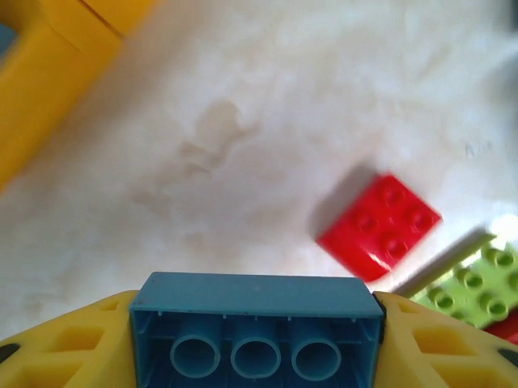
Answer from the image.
In the real world, how wide is the red square brick at pixel x=379, y=226? Tell me briefly. Just about 32 millimeters.
Longest side of the red square brick at pixel x=379, y=226 — how long? Tell me briefly. About 46 millimeters.
What depth would a depth sensor at the camera report for the pale marbled counter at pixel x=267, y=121? Tell me briefly. I'd estimate 164 millimeters.
So how far away from us is the red square brick at pixel x=379, y=226 in this picture? Tell me briefly. 143 millimeters, roughly.
How far is the lime green brick at pixel x=469, y=287 from where the picture was taken? Tell me briefly. 145 millimeters from the camera.
